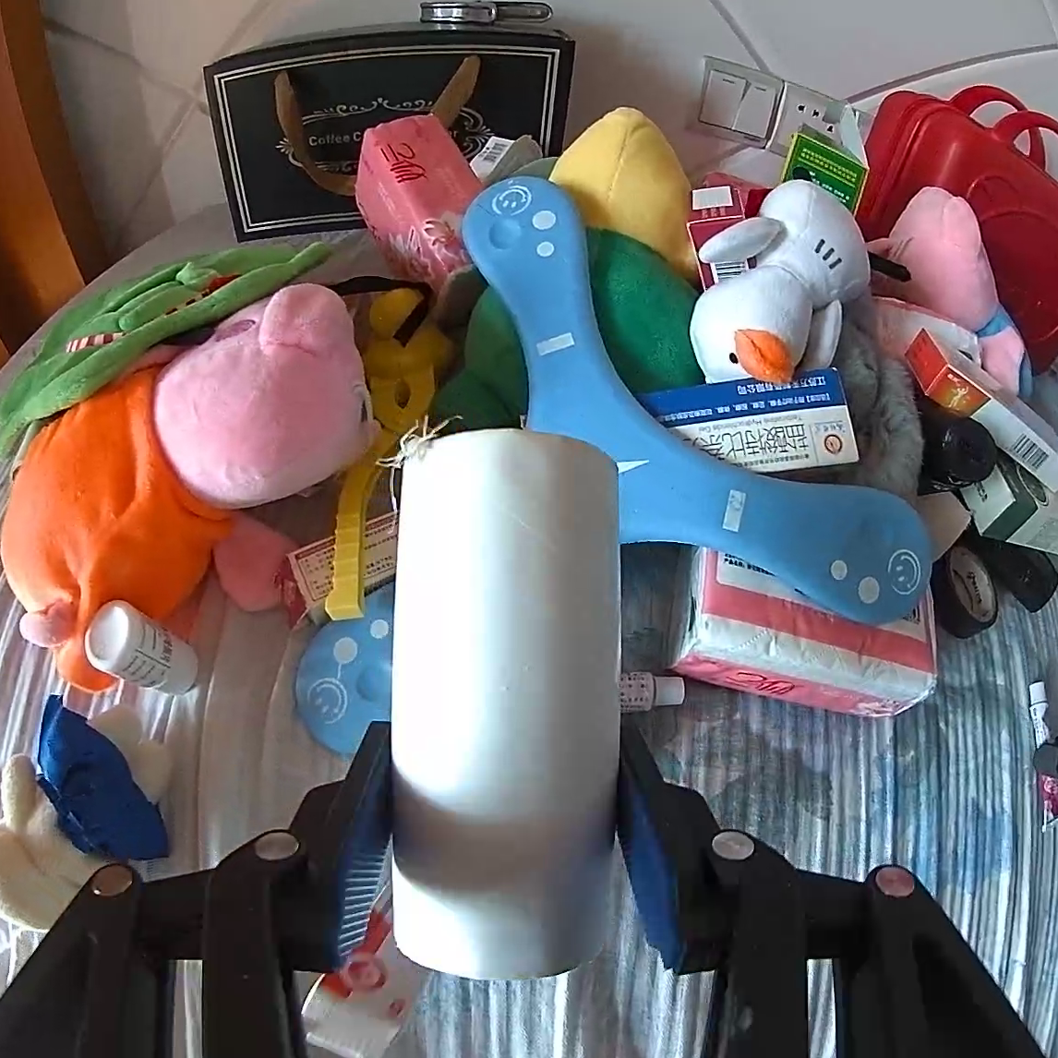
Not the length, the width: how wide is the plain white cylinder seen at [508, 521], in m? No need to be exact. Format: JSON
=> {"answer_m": 0.04}
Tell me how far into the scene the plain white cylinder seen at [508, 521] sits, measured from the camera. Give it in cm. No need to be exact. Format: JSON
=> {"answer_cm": 9}
